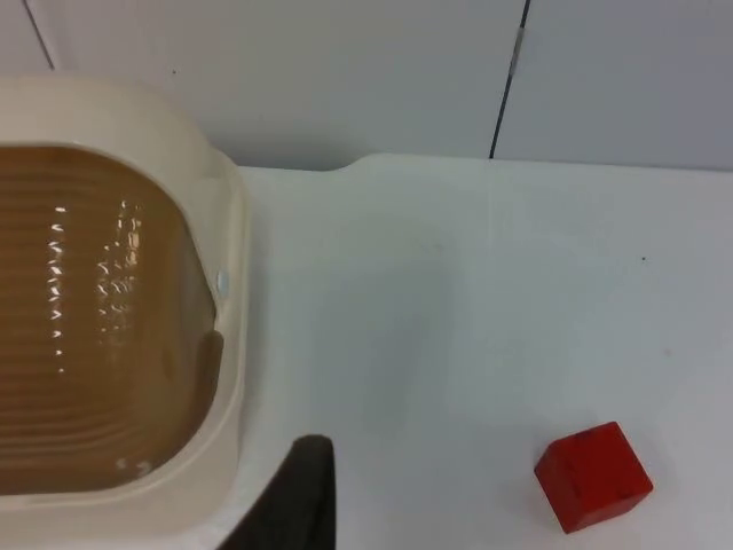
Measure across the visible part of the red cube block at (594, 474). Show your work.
Physical size ≈ 6.8 cm
Edges: (547, 498), (635, 454)
Size in the image = √((635 − 547)² + (498 − 454)²) = 98 px
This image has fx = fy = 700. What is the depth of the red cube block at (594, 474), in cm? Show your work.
Distance = focal length × physical size ÷ size in the image = 700 × 6.8 ÷ 98 = 48.6 cm
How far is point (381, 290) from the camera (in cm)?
59.6
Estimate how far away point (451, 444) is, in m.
0.516
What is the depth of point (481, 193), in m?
0.664
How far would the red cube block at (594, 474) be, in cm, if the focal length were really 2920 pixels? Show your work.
Distance = focal length × physical size ÷ size in the image = 2920 × 6.8 ÷ 98 = 202.6 cm
